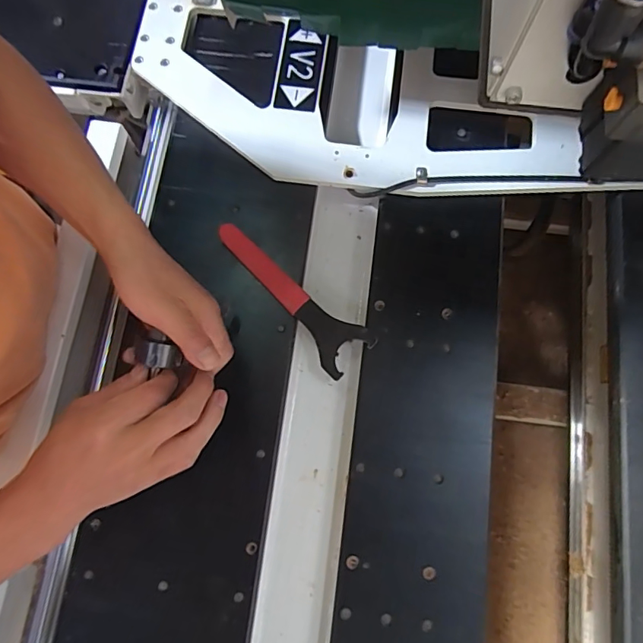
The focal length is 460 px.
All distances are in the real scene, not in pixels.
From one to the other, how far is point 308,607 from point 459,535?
6.49 inches

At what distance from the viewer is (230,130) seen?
55.4cm

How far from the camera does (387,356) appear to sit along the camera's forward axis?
491 millimetres

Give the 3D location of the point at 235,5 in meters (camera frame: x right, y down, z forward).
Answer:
(-0.083, -0.306, 0.448)

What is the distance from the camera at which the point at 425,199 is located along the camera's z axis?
534 mm

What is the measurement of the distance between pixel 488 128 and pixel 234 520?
0.534 m

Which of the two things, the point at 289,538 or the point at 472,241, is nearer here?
the point at 289,538

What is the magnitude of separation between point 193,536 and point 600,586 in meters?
0.745

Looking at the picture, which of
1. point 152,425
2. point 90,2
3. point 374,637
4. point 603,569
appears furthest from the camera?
point 603,569

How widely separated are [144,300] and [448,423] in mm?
316

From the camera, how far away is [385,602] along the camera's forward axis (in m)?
0.436

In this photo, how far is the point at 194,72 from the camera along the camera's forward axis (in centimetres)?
57.2

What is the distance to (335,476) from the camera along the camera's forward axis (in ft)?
1.590

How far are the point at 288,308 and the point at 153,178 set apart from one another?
1.034 ft

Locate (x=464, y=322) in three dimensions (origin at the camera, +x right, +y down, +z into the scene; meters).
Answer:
(0.154, 0.001, 0.499)

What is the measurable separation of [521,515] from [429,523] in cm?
106.0

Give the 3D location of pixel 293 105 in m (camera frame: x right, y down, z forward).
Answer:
(-0.034, -0.262, 0.561)

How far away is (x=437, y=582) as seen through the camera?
438 millimetres

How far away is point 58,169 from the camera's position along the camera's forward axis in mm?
385

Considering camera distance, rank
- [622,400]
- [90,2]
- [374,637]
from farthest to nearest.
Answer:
1. [90,2]
2. [622,400]
3. [374,637]

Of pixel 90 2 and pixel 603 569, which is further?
pixel 603 569

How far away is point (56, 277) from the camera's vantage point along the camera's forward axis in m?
0.508

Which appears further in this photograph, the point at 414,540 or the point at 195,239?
the point at 195,239
